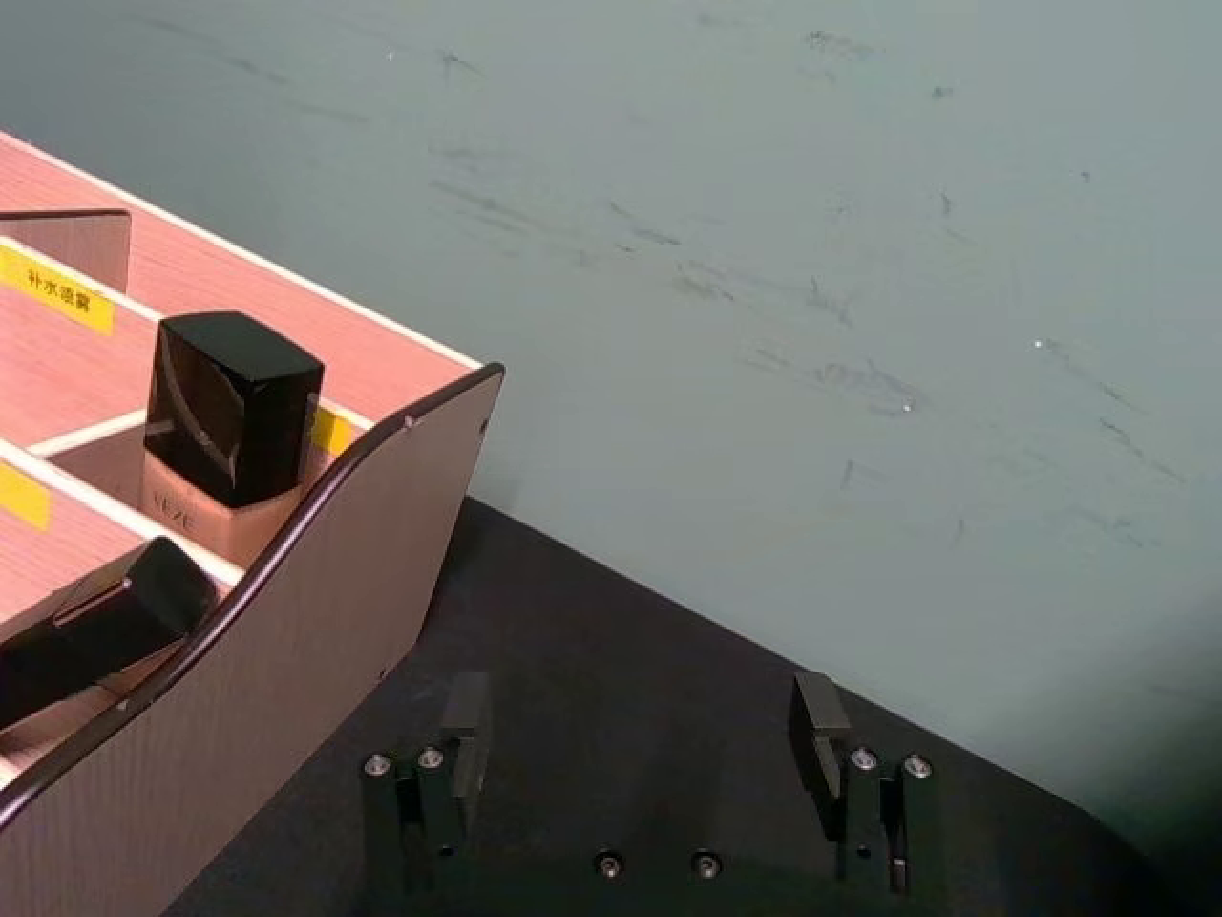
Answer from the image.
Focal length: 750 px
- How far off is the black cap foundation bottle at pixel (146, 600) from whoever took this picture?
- Approximately 16.1 centimeters.
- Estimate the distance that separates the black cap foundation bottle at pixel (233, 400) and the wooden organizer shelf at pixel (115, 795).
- I'd say 9.3 centimeters.
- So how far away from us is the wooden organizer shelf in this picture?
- Close to 15.9 centimeters.
